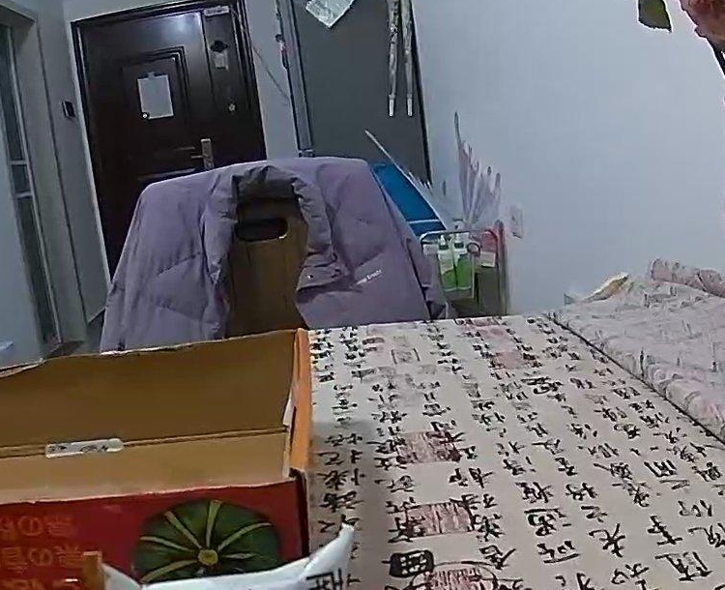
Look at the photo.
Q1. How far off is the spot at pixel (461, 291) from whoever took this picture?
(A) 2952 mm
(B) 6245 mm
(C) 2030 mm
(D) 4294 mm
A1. (C)

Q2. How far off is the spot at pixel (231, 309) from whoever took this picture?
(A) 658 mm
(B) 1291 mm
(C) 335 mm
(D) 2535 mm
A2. (B)

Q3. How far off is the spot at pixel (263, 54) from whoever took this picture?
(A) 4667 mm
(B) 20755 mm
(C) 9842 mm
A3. (A)

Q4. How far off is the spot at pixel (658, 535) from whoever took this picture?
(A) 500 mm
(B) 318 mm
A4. (B)

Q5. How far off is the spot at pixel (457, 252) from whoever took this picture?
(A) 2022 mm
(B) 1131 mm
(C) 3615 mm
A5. (A)

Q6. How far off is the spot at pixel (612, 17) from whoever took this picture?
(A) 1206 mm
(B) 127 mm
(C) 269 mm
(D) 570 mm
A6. (A)

